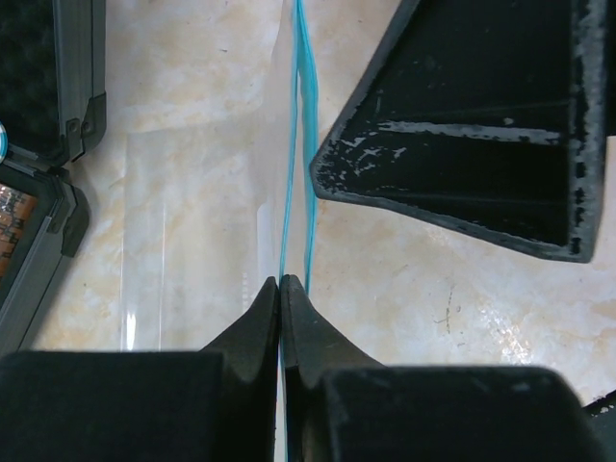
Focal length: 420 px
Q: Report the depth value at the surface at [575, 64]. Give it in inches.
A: approximately 2.6 inches
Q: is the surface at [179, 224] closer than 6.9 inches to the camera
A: no
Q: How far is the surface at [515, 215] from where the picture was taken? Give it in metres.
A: approximately 0.090 metres
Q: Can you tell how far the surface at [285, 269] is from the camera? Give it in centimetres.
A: approximately 31.0 centimetres
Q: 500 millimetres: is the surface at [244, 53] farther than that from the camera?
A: no
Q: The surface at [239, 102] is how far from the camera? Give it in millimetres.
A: approximately 331 millimetres
